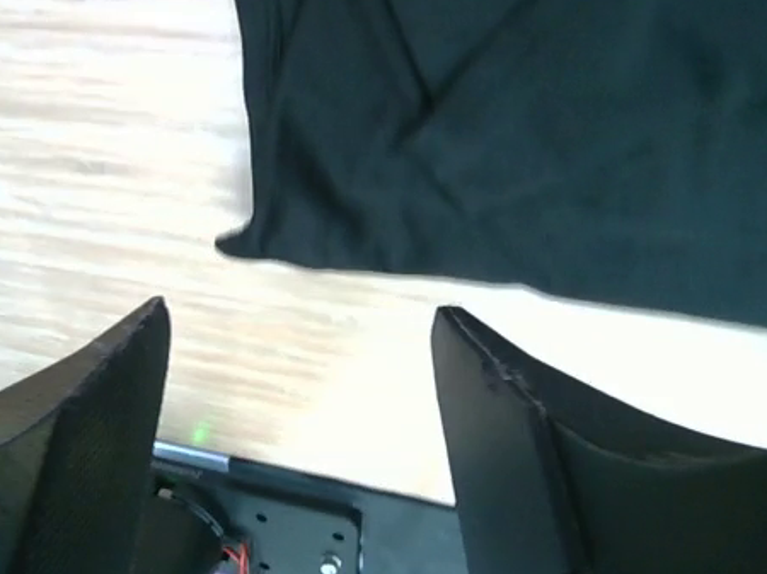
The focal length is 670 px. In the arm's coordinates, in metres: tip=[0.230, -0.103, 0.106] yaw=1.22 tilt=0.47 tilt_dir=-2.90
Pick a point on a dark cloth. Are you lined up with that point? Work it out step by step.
Dark cloth: pixel (554, 55)
Spot straight below the gripper: (383, 163)
Gap right in the image ≈ 0.051 m
Gap up in the image ≈ 0.042 m
Image right, in the arm's axes = (cos(yaw), sin(yaw)) = (cos(1.22), sin(1.22)) = (0.344, 0.939)
Image up, in the arm's axes = (-sin(yaw), cos(yaw)) = (-0.939, 0.344)
Move = gap right × image right + gap up × image up = 0.051 × (0.344, 0.939) + 0.042 × (-0.939, 0.344) = (-0.022, 0.062) m
Goal = tip + move = (0.230, -0.103) + (-0.022, 0.062) = (0.208, -0.041) m
Distance to move = √((-0.022)² + 0.062²) = 0.066 m
Lined up (within 0.02 m)? 0.066 ≥ 0.02, so no
